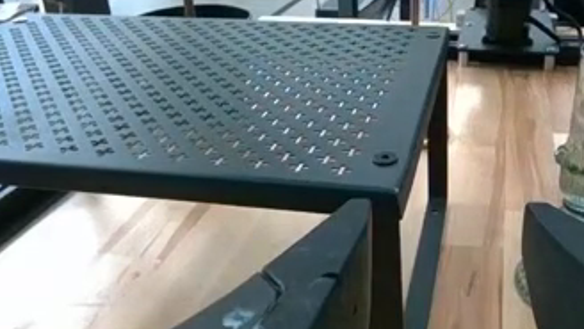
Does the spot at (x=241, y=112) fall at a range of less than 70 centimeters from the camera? yes
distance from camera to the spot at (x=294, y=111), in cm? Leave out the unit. 31.5
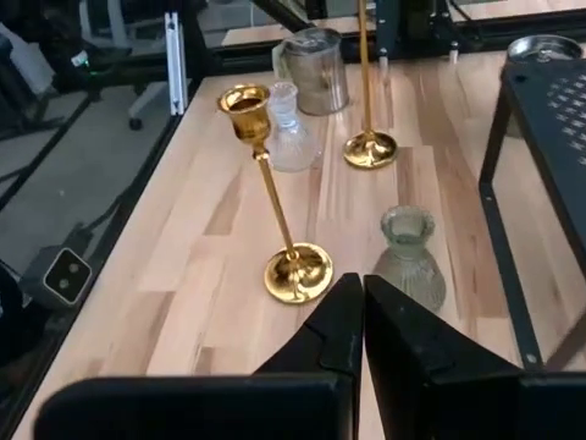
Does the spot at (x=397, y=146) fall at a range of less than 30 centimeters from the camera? no
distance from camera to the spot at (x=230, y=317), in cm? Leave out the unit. 37.0
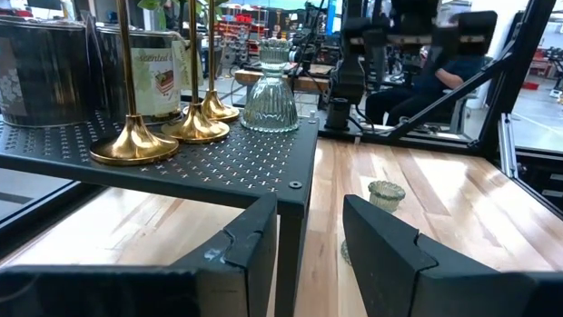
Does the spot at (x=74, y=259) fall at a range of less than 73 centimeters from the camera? yes
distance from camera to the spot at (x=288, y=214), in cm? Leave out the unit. 21.3
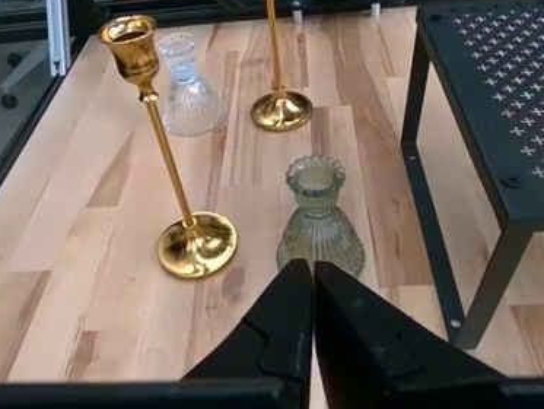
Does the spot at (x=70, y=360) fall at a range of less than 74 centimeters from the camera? yes
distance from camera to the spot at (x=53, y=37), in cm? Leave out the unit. 63.4
